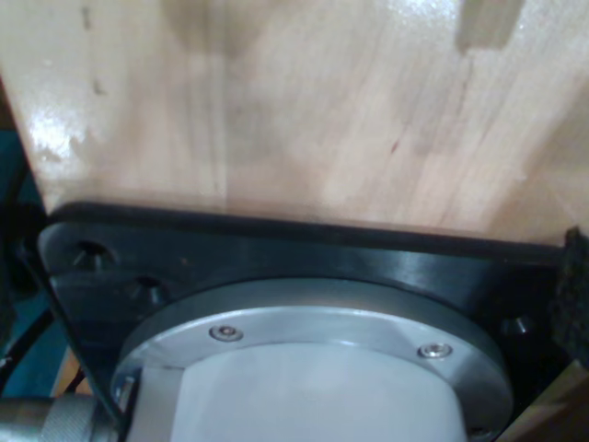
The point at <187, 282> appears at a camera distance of 13.8 cm.
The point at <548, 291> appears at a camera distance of 13.6 cm.
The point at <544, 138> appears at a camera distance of 10.8 cm.
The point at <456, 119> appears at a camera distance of 10.5 cm.
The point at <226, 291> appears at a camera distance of 13.5 cm.
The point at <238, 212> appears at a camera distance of 12.6 cm.
